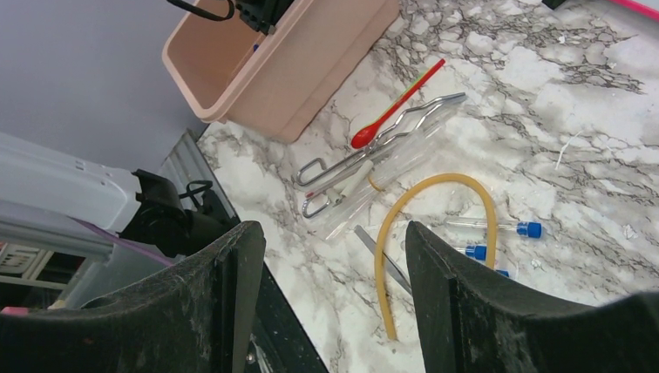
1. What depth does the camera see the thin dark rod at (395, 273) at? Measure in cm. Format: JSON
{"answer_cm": 36.9}
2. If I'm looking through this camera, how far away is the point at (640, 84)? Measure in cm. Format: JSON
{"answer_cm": 29.4}
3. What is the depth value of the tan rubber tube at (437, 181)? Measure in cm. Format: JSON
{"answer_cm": 37.8}
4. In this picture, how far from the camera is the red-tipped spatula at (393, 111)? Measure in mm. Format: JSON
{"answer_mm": 445}
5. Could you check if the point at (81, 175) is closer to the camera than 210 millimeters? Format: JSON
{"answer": false}
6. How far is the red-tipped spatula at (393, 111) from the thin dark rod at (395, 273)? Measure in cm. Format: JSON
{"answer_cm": 19.1}
